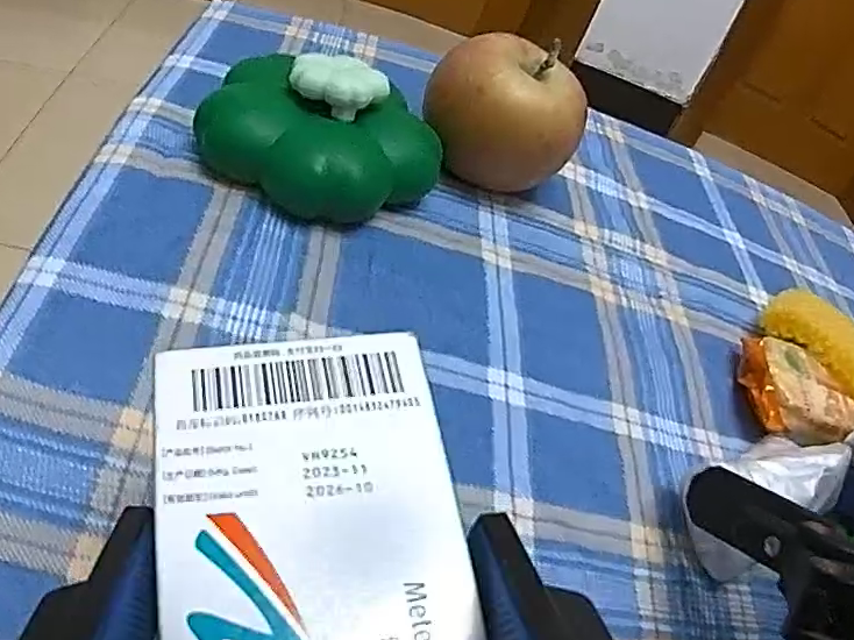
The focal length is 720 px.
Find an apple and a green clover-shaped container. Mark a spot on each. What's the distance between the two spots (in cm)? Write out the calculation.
Apple: at (504, 106), depth ≈ 26.2 cm
Green clover-shaped container: at (329, 169), depth ≈ 24.2 cm
Offset in the image plane ≈ 7.5 cm
Depth offset = 26.2 − 24.2 = 2.0 cm
Straight-line distance = √(offset in the image plane² + depth offset²) = √(7.5² + 2.0²) = 7.8 cm
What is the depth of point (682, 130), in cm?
174.1
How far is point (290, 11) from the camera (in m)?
1.663
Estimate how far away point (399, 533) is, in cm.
10.7
